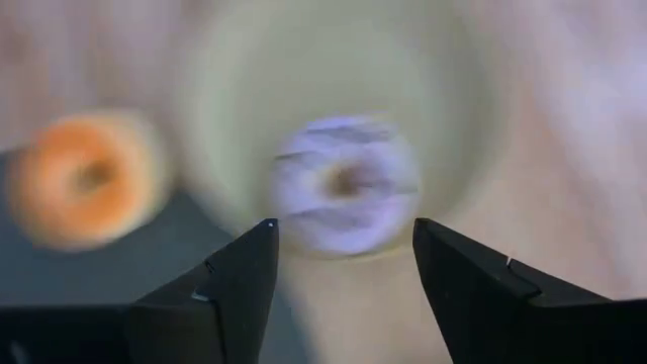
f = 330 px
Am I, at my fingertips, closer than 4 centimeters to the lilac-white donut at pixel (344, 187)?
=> no
